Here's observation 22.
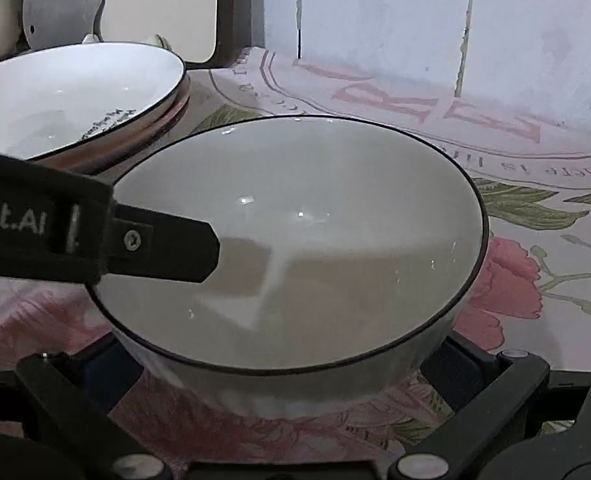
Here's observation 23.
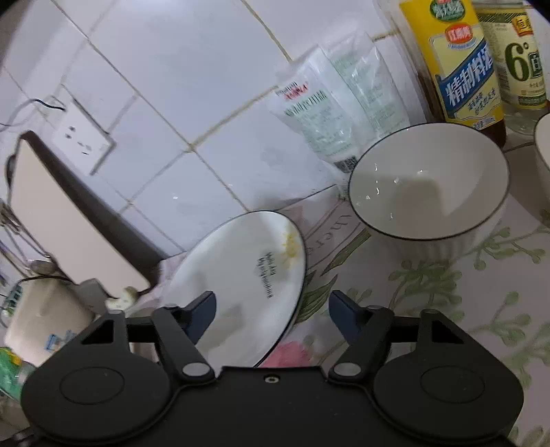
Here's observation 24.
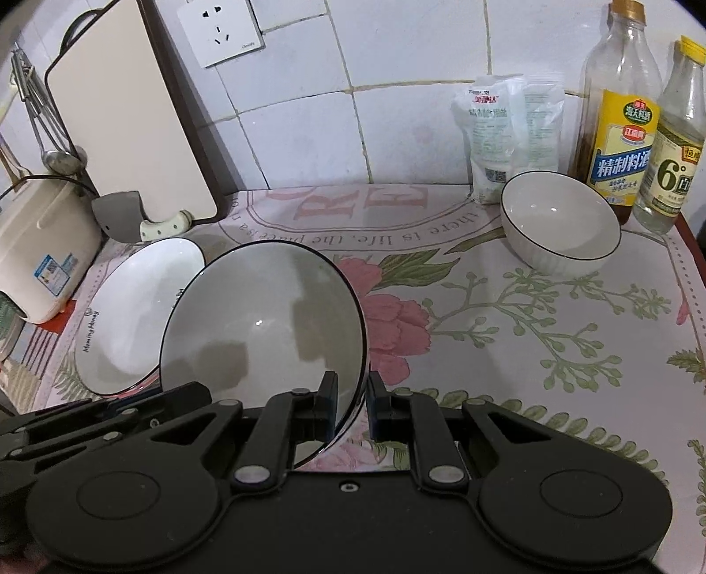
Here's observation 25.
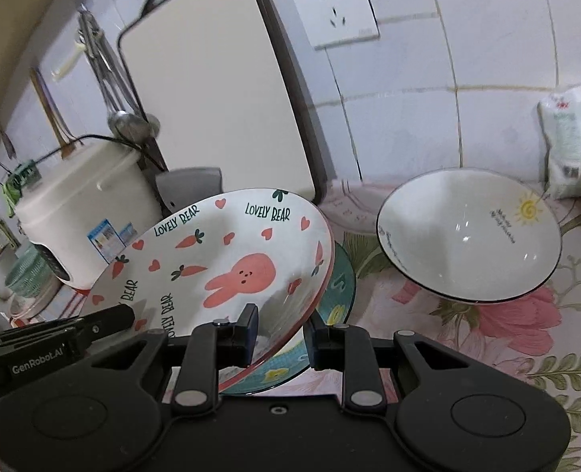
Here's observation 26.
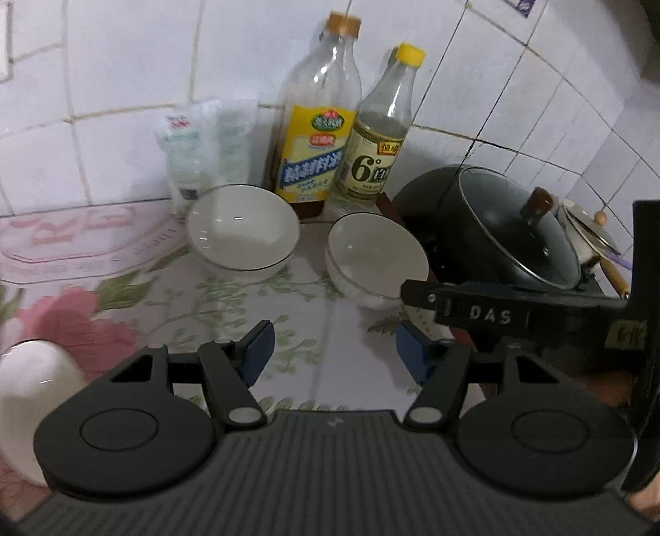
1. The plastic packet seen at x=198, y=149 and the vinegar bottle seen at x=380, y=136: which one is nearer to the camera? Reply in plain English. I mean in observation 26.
Between the plastic packet seen at x=198, y=149 and the vinegar bottle seen at x=380, y=136, the one closer to the camera is the plastic packet.
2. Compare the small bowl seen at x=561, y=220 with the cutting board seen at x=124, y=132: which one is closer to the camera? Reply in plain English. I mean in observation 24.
Depth-wise, of the small bowl seen at x=561, y=220 and the cutting board seen at x=124, y=132, the nearer is the small bowl.
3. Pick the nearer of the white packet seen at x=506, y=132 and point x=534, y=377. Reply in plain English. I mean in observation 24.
The nearer to the camera, of the white packet seen at x=506, y=132 and point x=534, y=377, is point x=534, y=377.
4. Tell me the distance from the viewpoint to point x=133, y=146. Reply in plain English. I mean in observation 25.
The depth of point x=133, y=146 is 464mm.
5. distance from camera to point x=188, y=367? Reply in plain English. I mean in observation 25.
The estimated depth of point x=188, y=367 from the camera is 68mm.
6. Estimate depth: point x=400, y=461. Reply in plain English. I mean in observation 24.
Point x=400, y=461 has a depth from the camera of 218mm.
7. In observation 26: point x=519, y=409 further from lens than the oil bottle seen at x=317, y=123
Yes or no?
no
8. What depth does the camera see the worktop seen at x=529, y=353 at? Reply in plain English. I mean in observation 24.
From where the picture was taken, the worktop seen at x=529, y=353 is about 240mm away.
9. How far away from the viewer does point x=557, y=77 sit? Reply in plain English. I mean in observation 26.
From where the picture was taken, point x=557, y=77 is about 408mm away.
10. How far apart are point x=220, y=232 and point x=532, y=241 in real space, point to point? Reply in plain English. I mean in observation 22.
The straight-line distance between point x=220, y=232 and point x=532, y=241 is 160mm.
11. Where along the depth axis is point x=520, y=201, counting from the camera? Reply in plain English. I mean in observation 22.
The estimated depth of point x=520, y=201 from the camera is 259mm.
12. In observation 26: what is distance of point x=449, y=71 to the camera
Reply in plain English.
As far as I can tell, point x=449, y=71 is 364mm from the camera.
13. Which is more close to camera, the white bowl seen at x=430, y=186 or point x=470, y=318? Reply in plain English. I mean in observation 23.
Looking at the white bowl seen at x=430, y=186 and point x=470, y=318, what sits nearer the lens is point x=470, y=318.
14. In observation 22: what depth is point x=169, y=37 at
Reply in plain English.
The distance from the camera to point x=169, y=37 is 421mm.
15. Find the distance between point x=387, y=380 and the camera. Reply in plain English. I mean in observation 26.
As far as I can tell, point x=387, y=380 is 302mm from the camera.
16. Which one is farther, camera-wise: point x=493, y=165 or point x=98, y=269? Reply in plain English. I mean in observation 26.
Of point x=493, y=165 and point x=98, y=269, the camera is farther from point x=493, y=165.
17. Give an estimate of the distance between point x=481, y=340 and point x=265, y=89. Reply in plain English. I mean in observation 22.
The estimated distance from point x=265, y=89 to point x=481, y=340 is 278mm.
